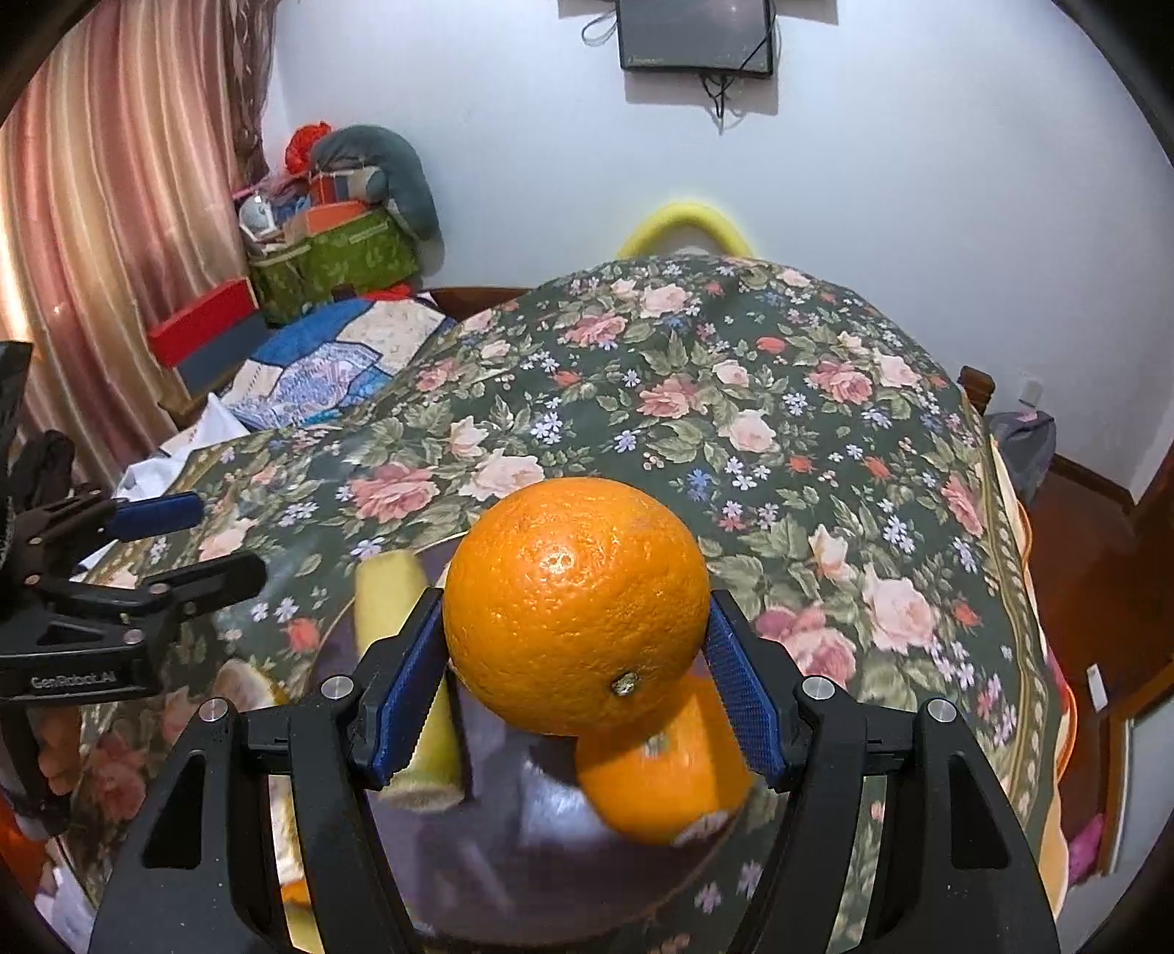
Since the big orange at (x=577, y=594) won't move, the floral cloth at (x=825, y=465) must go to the left in the image to meet it.
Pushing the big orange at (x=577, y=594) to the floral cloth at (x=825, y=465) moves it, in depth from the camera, farther
